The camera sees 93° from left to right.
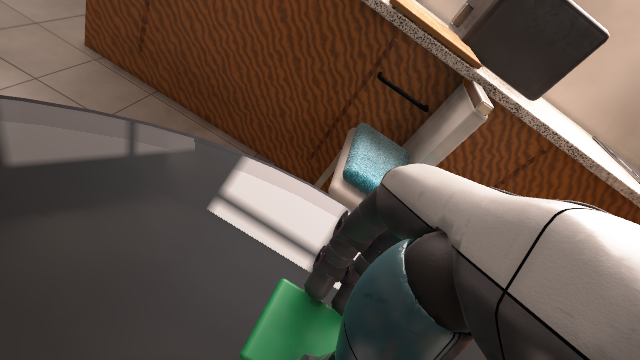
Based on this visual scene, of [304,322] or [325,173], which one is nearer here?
[304,322]

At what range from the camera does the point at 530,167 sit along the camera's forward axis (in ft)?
4.428

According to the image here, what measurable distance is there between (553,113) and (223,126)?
1.748 metres

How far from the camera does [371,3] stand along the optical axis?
3.419 feet

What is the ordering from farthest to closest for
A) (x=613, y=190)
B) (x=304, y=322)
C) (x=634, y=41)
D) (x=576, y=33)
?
(x=634, y=41) → (x=613, y=190) → (x=576, y=33) → (x=304, y=322)

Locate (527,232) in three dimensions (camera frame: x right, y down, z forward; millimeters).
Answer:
(50, 13, 72)

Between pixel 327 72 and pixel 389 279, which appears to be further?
pixel 327 72

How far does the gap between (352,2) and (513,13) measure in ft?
2.087

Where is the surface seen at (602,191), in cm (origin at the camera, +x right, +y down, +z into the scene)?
(124.6, 5.1, 133.8)

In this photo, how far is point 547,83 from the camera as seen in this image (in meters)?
1.296

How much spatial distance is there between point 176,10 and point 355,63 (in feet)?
2.645

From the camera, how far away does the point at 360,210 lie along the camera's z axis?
7.04 inches

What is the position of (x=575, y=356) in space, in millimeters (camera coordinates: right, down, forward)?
(45, 31, 54)

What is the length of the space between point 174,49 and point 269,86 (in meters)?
0.476

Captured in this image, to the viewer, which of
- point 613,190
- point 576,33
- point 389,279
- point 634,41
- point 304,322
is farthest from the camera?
point 634,41

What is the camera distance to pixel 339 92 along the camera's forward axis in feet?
4.435

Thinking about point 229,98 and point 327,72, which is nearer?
point 327,72

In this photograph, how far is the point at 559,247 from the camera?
0.065 metres

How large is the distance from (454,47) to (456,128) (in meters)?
0.287

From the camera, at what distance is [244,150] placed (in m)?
1.614

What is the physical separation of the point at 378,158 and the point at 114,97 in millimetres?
1233

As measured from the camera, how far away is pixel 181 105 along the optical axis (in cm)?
158.6

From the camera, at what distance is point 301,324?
19.9cm
